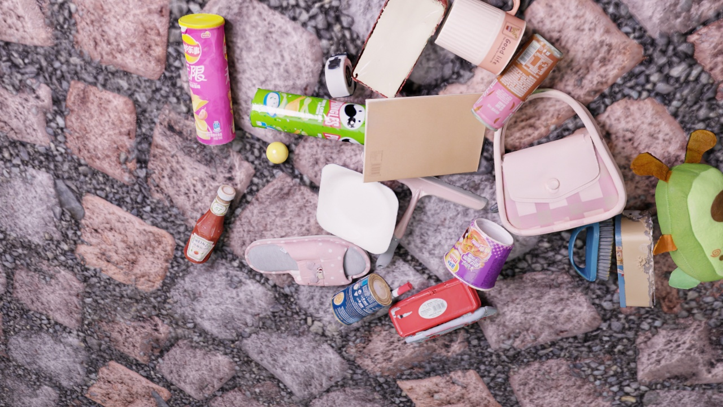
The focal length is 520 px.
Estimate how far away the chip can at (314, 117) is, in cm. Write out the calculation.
Opposite edges: (251, 107), (365, 125)
Physical span across the view ≈ 19.7 cm
Span in pixels = √((365 - 251)² + (125 - 107)²) = 115 px
Depth = focal length × physical span / span in pixels = 520 × 19.7 / 115 = 89.1 cm
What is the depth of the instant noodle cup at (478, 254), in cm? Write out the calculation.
Opposite edges: (494, 222), (464, 283)
Physical span across the view ≈ 12.6 cm
Span in pixels = √((494 - 464)² + (283 - 222)²) = 68 px
Depth = focal length × physical span / span in pixels = 520 × 12.6 / 68 = 96.4 cm
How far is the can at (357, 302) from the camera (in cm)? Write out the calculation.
Opposite edges: (333, 314), (388, 284)
Physical span across the view ≈ 13.1 cm
Span in pixels = √((388 - 333)² + (314 - 284)²) = 63 px
Depth = focal length × physical span / span in pixels = 520 × 13.1 / 63 = 108.1 cm
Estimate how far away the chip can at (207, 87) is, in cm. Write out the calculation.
Opposite edges: (201, 13), (213, 145)
Physical span across the view ≈ 22.7 cm
Span in pixels = √((213 - 201)² + (145 - 13)²) = 133 px
Depth = focal length × physical span / span in pixels = 520 × 22.7 / 133 = 88.8 cm
